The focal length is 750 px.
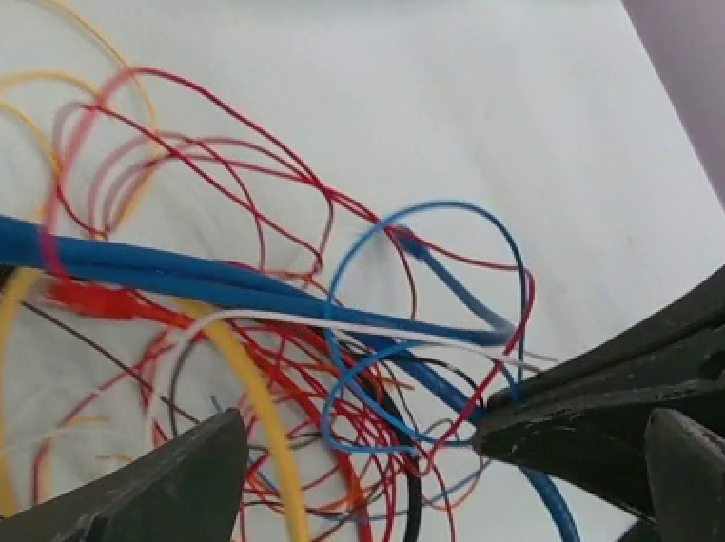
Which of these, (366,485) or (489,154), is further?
(489,154)

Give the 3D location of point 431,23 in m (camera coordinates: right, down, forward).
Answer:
(0.049, -0.173, 0.536)

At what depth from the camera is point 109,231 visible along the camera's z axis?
0.36 m

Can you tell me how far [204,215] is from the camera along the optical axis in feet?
1.28

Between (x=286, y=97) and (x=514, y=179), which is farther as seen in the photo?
(x=514, y=179)

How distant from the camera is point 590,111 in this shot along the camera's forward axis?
60.8cm

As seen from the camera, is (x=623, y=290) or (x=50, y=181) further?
(x=623, y=290)

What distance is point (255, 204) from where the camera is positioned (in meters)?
0.41

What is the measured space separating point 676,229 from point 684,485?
1.814ft

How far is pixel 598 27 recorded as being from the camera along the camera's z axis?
0.66 metres

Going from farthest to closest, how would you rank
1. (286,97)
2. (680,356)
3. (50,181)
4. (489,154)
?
(489,154), (286,97), (50,181), (680,356)

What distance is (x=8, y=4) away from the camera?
37.6 centimetres

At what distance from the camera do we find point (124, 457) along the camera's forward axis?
1.060 feet

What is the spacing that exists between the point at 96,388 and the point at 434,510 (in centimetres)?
18.4

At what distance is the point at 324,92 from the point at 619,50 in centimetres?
33.9

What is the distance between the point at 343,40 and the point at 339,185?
103 millimetres

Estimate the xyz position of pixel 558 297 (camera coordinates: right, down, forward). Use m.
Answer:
(0.137, 0.019, 0.508)

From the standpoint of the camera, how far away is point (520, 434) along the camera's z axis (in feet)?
0.69

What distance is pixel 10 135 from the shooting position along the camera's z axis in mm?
353

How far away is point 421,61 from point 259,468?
303mm

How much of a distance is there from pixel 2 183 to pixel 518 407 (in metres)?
0.25

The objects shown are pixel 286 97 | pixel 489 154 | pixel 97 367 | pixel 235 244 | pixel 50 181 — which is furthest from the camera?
pixel 489 154

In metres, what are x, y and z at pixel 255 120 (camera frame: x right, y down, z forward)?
(-0.057, -0.081, 0.427)
